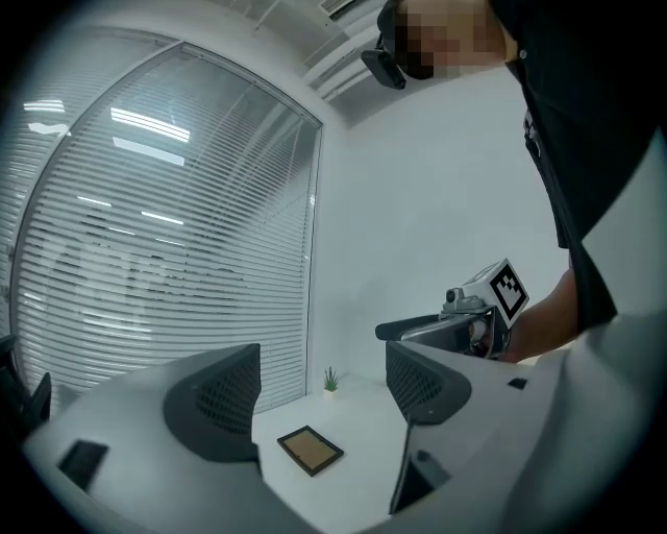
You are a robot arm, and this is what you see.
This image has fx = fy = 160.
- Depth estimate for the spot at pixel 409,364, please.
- 6.4 cm
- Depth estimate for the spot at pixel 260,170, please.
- 57.1 cm
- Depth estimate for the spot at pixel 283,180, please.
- 66.3 cm
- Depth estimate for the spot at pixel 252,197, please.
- 54.8 cm
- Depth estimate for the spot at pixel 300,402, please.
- 52.1 cm
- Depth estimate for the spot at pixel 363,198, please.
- 91.4 cm
